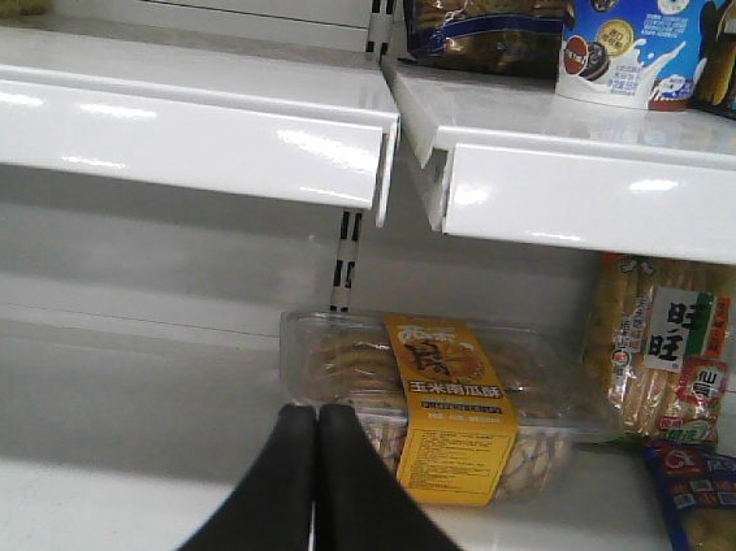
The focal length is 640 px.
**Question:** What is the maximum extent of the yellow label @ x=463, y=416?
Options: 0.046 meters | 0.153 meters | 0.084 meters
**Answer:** 0.153 meters

